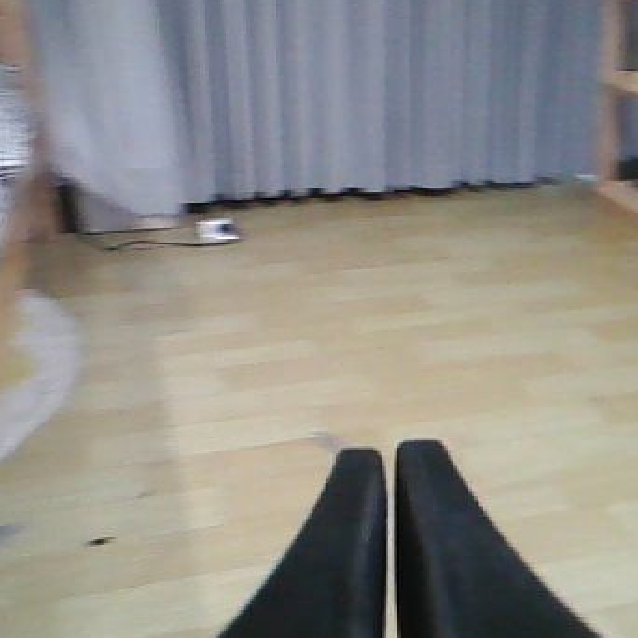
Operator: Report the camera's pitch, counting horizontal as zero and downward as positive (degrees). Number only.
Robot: 23
